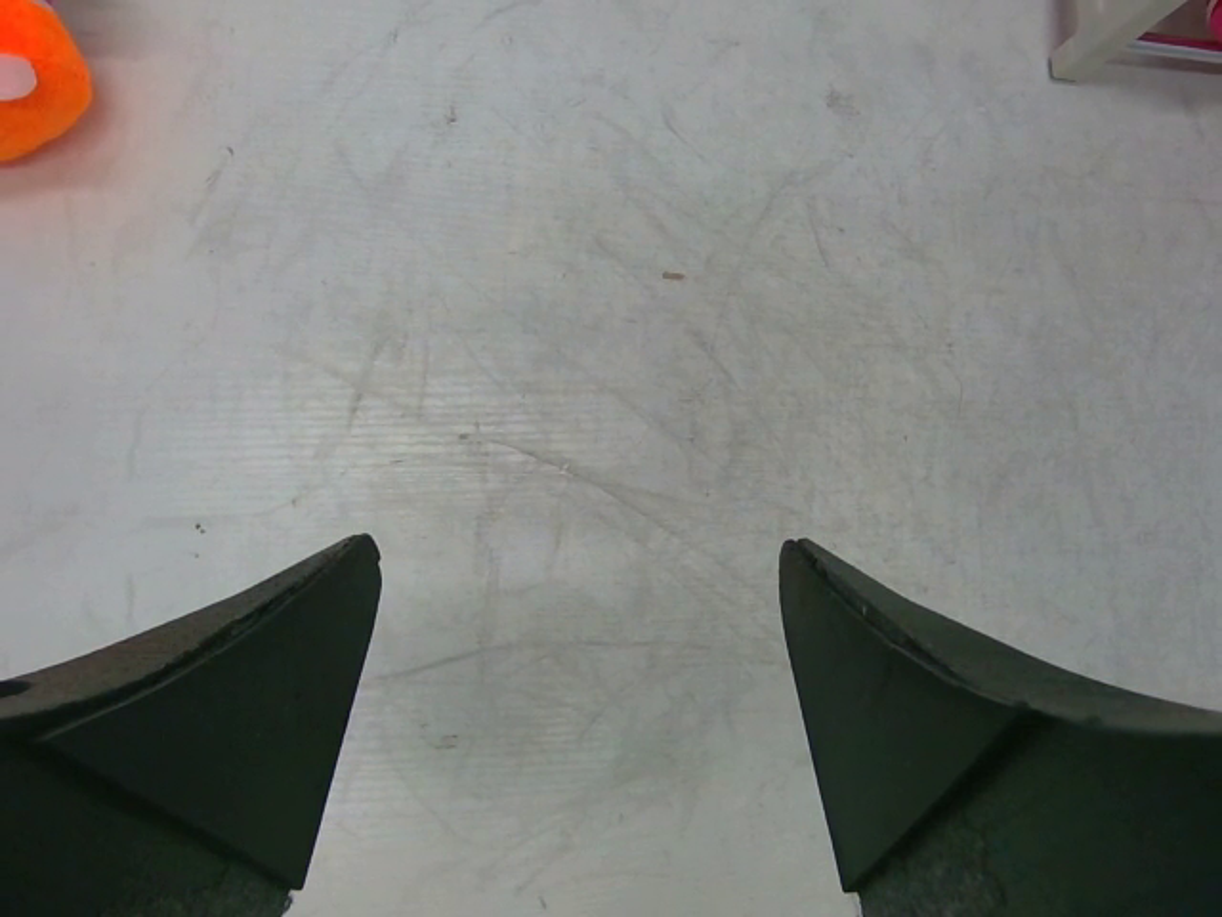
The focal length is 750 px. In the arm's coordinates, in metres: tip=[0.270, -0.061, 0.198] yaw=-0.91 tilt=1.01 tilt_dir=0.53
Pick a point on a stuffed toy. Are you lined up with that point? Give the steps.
Stuffed toy: pixel (44, 75)
Where the gripper would land if it went straight down: (518, 553)
Gap right in the image ≈ -0.180 m
Gap up in the image ≈ 0.171 m
Image right, in the arm's axes = (cos(yaw), sin(yaw)) = (cos(-0.91), sin(-0.91)) = (0.614, -0.790)
Image up, in the arm's axes = (-sin(yaw), cos(yaw)) = (0.790, 0.614)
Move = gap right × image right + gap up × image up = -0.180 × (0.614, -0.790) + 0.171 × (0.790, 0.614) = (0.025, 0.247) m
Goal = tip + move = (0.270, -0.061) + (0.025, 0.247) = (0.295, 0.186) m
Distance to move = √(0.025² + 0.247²) = 0.248 m
Lined up (within 0.02 m)? 0.248 ≥ 0.02, so no
